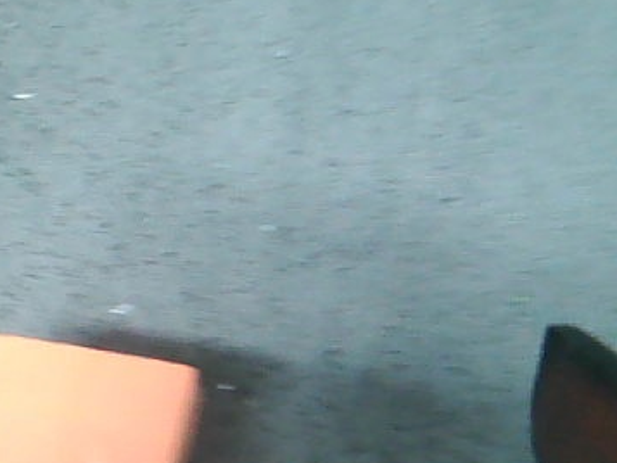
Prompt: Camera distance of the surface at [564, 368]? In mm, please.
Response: 109 millimeters

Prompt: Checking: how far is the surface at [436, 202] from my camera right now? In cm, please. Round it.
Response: 32 centimeters

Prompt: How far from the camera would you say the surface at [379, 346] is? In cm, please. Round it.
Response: 30 centimeters

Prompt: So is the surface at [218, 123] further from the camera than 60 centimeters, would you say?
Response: no

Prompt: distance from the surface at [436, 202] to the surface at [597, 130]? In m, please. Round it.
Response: 0.07 meters

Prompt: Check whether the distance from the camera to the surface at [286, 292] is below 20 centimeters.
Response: no

